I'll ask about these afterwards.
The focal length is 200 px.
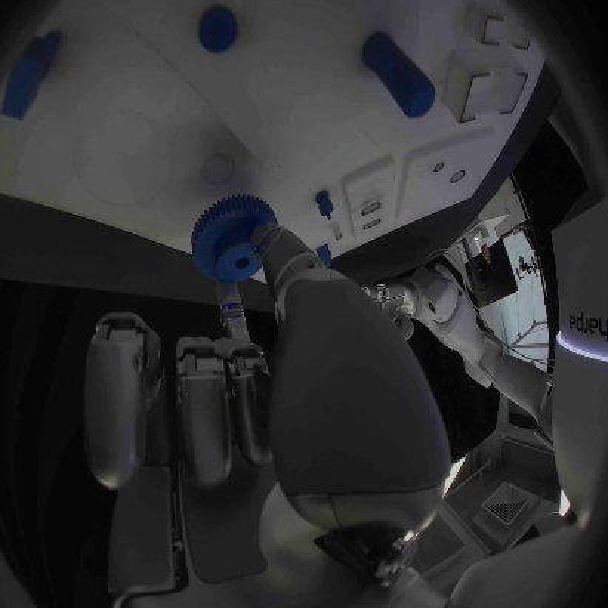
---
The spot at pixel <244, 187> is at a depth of 0.14 m.
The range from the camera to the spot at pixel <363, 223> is 0.24 m.
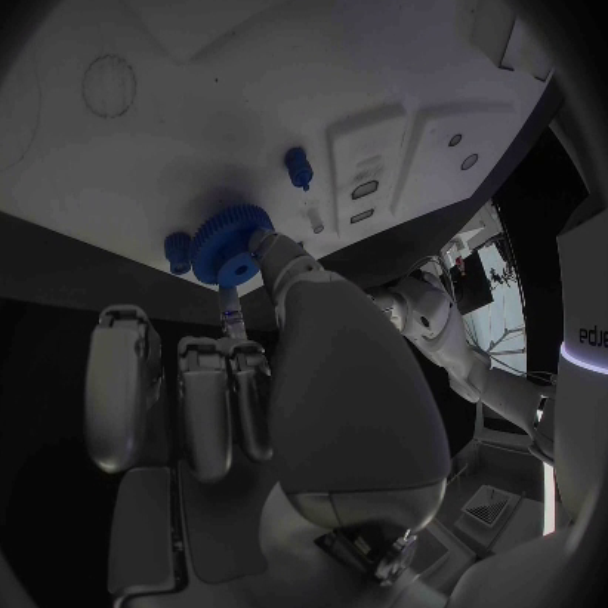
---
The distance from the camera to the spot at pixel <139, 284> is 0.15 m.
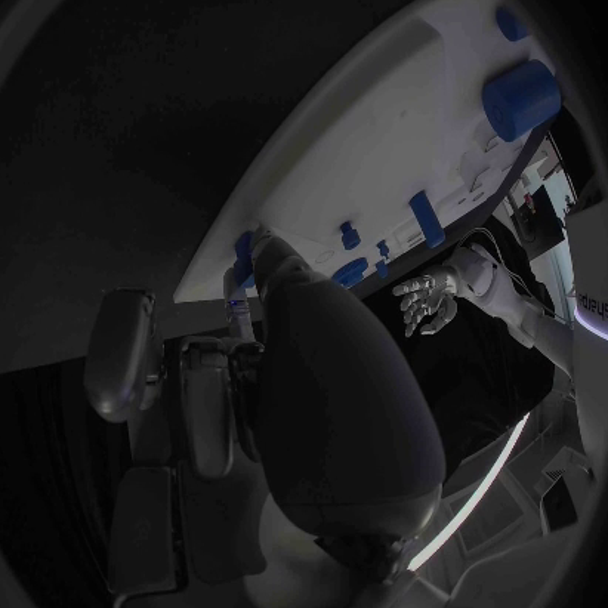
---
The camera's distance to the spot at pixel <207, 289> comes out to 0.17 m.
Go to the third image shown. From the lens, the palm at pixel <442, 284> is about 0.42 m away.
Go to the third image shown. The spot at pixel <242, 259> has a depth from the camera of 0.12 m.
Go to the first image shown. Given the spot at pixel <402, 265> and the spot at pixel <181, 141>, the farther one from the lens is the spot at pixel <402, 265>.
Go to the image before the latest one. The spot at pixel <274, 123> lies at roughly 0.09 m from the camera.
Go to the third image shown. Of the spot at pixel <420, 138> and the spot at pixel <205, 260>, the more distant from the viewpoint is the spot at pixel <205, 260>.
